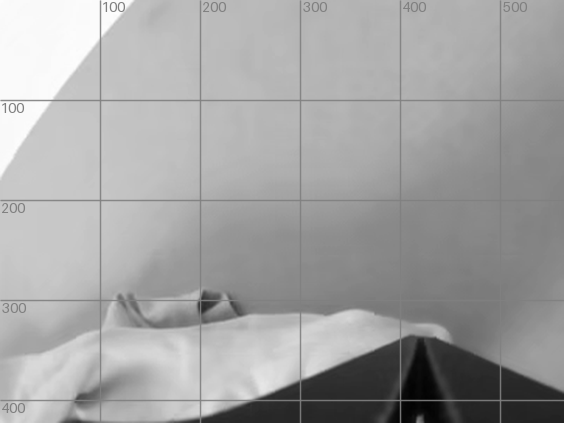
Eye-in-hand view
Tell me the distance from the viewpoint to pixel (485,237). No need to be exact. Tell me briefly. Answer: 233 mm from the camera.
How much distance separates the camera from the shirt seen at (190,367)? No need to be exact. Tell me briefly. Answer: Close to 257 mm.
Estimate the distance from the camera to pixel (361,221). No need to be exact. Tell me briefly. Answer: Approximately 271 mm.
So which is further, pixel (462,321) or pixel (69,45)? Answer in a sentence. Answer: Pixel (69,45) is the more distant one.
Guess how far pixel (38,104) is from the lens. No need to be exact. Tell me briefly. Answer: Estimated at 486 mm.
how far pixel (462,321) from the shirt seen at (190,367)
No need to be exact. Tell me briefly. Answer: Roughly 135 mm.
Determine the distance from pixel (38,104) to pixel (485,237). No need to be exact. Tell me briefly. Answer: About 440 mm.
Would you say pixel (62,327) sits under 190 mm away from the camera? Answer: Nope
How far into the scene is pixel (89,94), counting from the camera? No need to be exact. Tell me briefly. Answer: About 437 mm from the camera.
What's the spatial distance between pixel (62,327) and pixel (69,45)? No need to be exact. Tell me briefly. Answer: About 244 mm.
